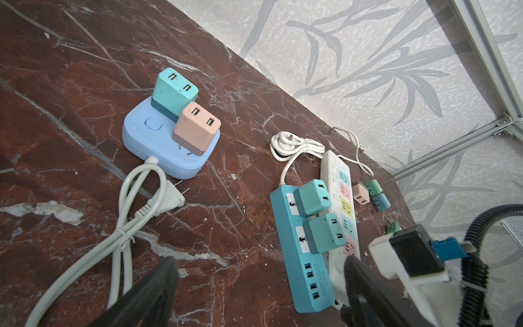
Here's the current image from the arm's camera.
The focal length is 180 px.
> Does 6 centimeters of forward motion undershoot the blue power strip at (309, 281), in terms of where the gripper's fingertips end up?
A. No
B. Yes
B. Yes
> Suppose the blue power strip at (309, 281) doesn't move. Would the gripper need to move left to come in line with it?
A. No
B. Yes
A. No
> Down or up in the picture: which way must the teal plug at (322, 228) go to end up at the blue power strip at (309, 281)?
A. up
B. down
B. down
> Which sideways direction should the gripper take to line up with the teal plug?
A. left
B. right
B. right
